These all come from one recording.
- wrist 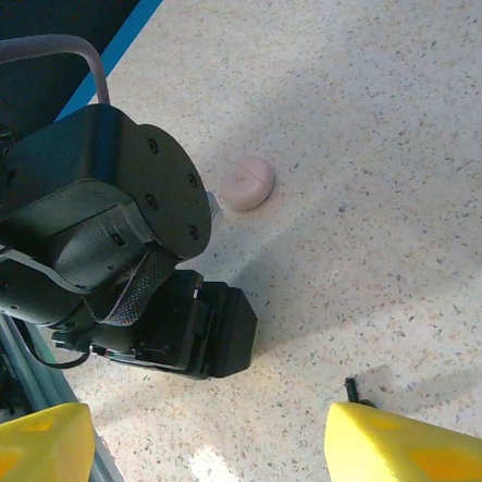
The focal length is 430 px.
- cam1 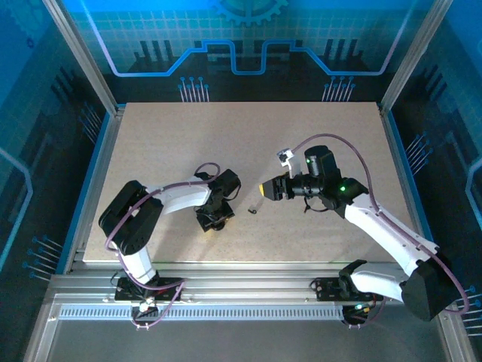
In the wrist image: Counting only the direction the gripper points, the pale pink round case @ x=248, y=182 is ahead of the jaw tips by 29.2 centimeters.
